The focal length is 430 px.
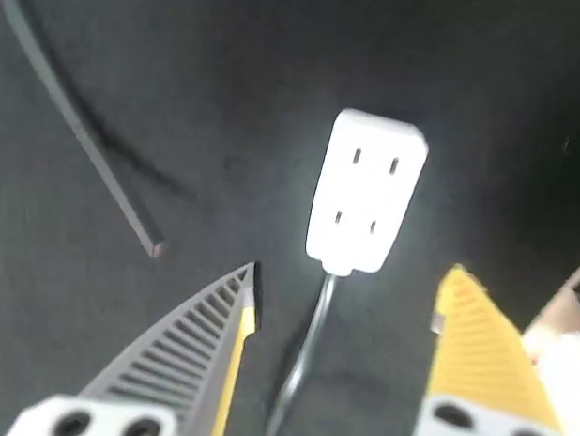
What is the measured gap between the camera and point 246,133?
0.161 m

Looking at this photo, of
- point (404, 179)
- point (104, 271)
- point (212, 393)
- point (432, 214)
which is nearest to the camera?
point (212, 393)

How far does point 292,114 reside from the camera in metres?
0.156

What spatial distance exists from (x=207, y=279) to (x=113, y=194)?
5.4cm

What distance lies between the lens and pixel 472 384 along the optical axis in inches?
3.44

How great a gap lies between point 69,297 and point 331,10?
0.172 metres

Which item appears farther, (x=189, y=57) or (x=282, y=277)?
(x=282, y=277)

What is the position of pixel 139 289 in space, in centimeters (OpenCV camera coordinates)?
(-6.9, 3.3, 19.6)

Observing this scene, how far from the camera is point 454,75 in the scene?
14.5 centimetres

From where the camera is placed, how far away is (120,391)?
0.081 meters

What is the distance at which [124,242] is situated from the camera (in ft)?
0.615

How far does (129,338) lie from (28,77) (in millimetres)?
124

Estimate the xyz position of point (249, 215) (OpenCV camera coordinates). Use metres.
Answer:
(-0.017, -0.001, 0.174)

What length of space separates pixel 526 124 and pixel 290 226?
9.2cm

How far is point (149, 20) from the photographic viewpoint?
0.150m

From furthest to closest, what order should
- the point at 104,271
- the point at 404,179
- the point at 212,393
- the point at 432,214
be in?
the point at 104,271 → the point at 432,214 → the point at 404,179 → the point at 212,393

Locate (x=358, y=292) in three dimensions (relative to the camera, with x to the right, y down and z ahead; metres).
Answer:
(0.029, 0.031, 0.181)

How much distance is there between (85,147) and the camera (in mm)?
172

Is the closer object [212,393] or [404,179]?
[212,393]

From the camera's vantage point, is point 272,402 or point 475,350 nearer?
point 475,350

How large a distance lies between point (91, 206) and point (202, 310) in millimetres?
102

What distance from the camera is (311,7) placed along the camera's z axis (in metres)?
0.142

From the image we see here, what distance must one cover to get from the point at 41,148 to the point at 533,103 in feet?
0.615
